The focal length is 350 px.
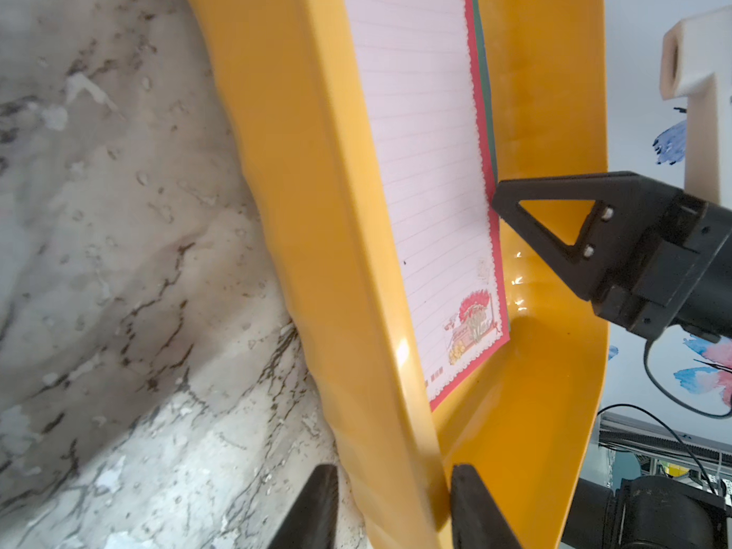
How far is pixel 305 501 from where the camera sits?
7.9 centimetres

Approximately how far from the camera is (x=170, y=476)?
0.367 ft

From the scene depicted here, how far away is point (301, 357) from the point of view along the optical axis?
0.146 m

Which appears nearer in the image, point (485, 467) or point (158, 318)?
point (158, 318)

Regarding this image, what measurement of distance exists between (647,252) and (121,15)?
209 millimetres

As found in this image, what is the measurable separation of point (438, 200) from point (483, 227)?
0.177 feet

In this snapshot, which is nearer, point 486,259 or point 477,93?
point 477,93

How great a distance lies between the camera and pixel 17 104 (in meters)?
0.086

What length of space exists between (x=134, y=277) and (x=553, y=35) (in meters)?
0.251

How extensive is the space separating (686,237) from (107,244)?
210 millimetres

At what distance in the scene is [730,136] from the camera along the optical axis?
14.6cm

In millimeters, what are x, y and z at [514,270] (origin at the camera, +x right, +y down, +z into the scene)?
(124, -3, 287)

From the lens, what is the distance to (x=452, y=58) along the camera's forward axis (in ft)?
0.642

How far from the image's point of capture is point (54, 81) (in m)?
0.090

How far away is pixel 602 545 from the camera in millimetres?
306

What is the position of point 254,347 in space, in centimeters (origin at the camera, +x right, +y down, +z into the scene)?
(-3.9, 2.5, 13.0)

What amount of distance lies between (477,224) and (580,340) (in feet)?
0.453

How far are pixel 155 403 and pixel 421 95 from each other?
0.166 meters

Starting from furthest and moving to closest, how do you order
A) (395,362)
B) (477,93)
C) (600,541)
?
(600,541), (477,93), (395,362)

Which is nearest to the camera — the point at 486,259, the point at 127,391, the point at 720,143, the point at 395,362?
the point at 395,362

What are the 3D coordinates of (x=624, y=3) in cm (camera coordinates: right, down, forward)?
(27.3, -26.7, 35.7)

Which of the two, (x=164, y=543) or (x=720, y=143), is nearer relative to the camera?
(x=164, y=543)

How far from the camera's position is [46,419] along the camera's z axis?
9.1 centimetres
